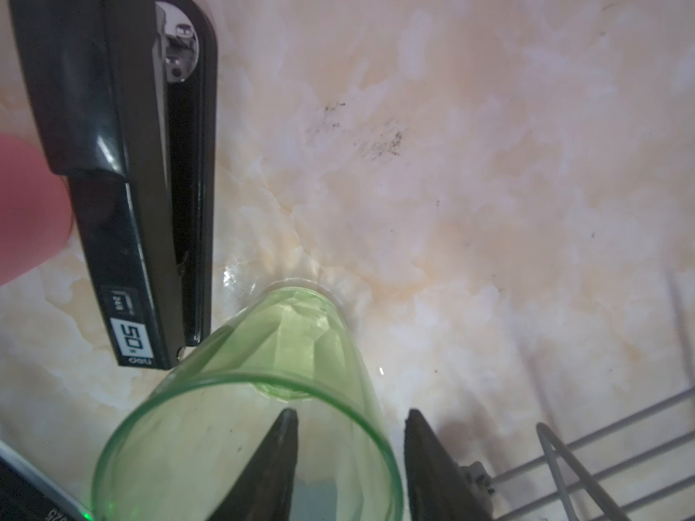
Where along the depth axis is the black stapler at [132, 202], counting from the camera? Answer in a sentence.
As far as I can tell, the black stapler at [132, 202] is 9.9 cm from the camera.

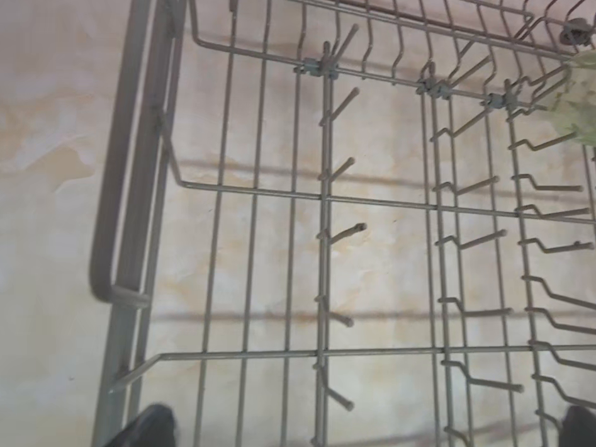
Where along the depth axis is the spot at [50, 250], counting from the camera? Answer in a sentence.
As far as I can tell, the spot at [50, 250] is 32.7 cm from the camera.

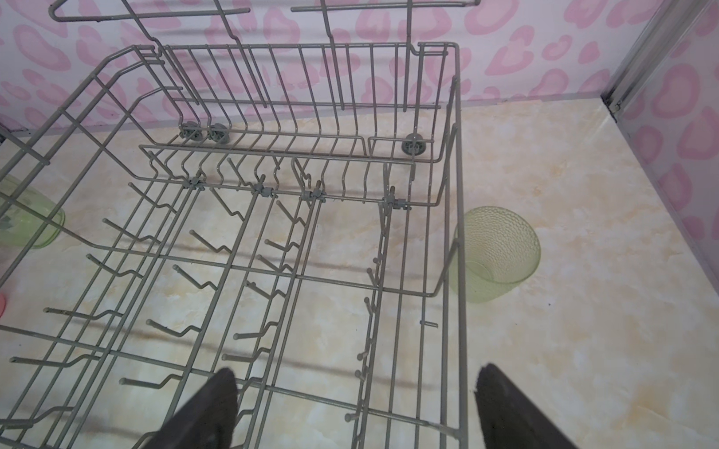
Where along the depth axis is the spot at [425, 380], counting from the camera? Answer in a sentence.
As far as I can tell, the spot at [425, 380] is 32.2 cm from the camera.

